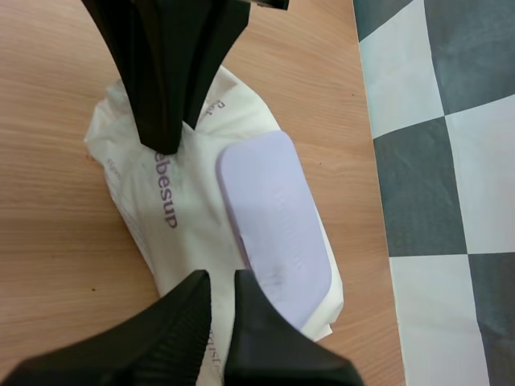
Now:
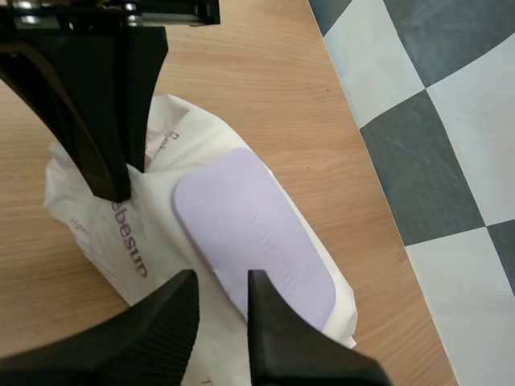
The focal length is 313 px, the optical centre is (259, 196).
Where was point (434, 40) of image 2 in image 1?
[465, 72]
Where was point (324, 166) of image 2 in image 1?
[335, 165]
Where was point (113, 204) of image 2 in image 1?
[156, 155]
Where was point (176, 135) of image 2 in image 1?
[222, 104]
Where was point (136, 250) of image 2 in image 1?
[171, 202]
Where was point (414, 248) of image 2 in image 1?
[396, 260]
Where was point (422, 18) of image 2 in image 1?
[458, 49]
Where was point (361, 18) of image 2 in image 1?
[401, 34]
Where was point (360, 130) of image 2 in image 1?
[373, 140]
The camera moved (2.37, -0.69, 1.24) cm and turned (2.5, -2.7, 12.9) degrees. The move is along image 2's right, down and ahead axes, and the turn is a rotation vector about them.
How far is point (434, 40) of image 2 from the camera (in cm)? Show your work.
Same point in image 1: (465, 72)
Lens distortion: small
With the camera's turn undone = (465, 72) rotated by (-2.5, 2.7, -12.9) degrees = (450, 39)
Parallax in x = 450 − 434 = 16 px
Pixels from centre = 450 − 259 = 191 px
Depth = (focal length × move right − pixels from centre × move ahead) ÷ parallax = (313 × 2.37 − 191 × 1.24) ÷ 16 = (741.81 − 236.84) ÷ 16 = 504.97 ÷ 16 = 31.6 cm
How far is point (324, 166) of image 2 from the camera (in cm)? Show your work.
Same point in image 1: (335, 165)
Lens distortion: small
With the camera's turn undone = (335, 165) rotated by (-2.5, 2.7, -12.9) degrees = (343, 160)
Parallax in x = 343 − 324 = 19 px
Pixels from centre = 343 − 259 = 84 px
Depth = (focal length × move right − pixels from centre × move ahead) ÷ parallax = (313 × 2.37 − 84 × 1.24) ÷ 19 = (741.81 − 104.16) ÷ 19 = 637.65 ÷ 19 = 33.6 cm
